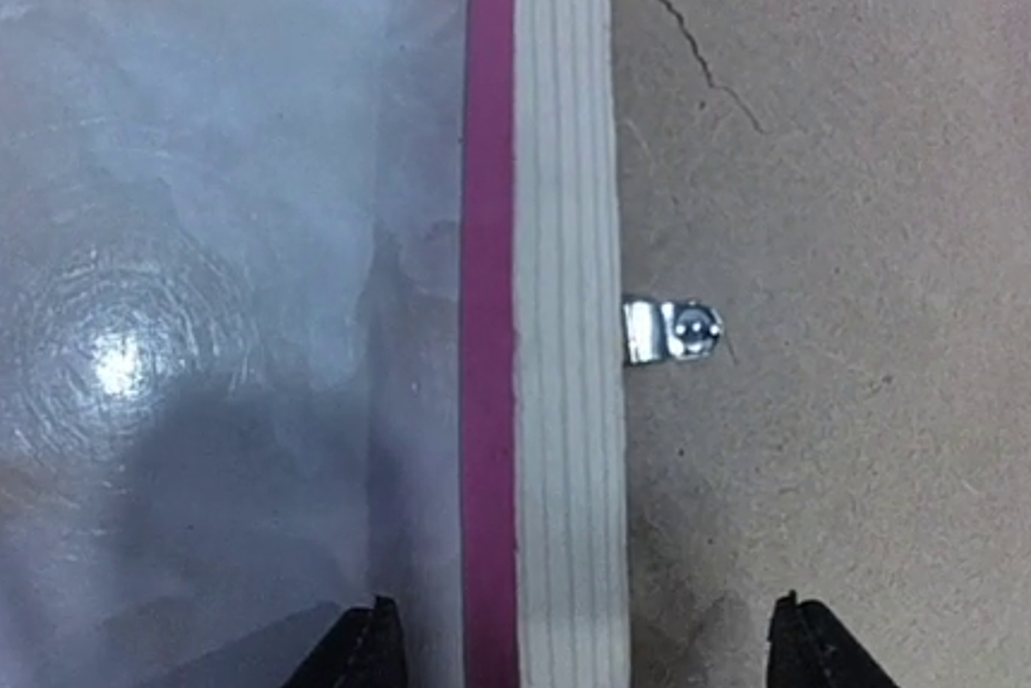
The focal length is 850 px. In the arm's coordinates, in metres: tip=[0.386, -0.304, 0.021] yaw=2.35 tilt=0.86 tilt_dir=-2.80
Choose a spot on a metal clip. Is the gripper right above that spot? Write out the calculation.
Metal clip: at (662, 332)
Where the gripper would land: (583, 646)
Gap right in the image ≈ 0.015 m
Gap up in the image ≈ 0.040 m
Image right, in the arm's axes = (cos(yaw), sin(yaw)) = (cos(2.35), sin(2.35)) = (-0.703, 0.711)
Image up, in the arm's axes = (-sin(yaw), cos(yaw)) = (-0.711, -0.703)
Move = gap right * image right + gap up * image up = 0.015 * (-0.703, 0.711) + 0.040 * (-0.711, -0.703) = (-0.039, -0.017) m
New position = tip + move = (0.386, -0.304) + (-0.039, -0.017) = (0.347, -0.321) m
Length of the move = sqrt((-0.039)^2 + (-0.017)^2) = 0.043 m
Lined up (within 0.02 m)? 0.043 >= 0.02, so no
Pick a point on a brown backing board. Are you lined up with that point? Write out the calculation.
Brown backing board: at (1005, 418)
Where the gripper would land: (583, 646)
Gap right in the image ≈ 0.090 m
Gap up in the image ≈ 0.027 m
Image right, in the arm's axes = (cos(yaw), sin(yaw)) = (cos(2.35), sin(2.35)) = (-0.703, 0.711)
Image up, in the arm's axes = (-sin(yaw), cos(yaw)) = (-0.711, -0.703)
Move = gap right * image right + gap up * image up = 0.090 * (-0.703, 0.711) + 0.027 * (-0.711, -0.703) = (-0.082, 0.045) m
New position = tip + move = (0.386, -0.304) + (-0.082, 0.045) = (0.304, -0.259) m
Length of the move = sqrt((-0.082)^2 + 0.045^2) = 0.094 m
Lined up (within 0.02 m)? 0.094 >= 0.02, so no
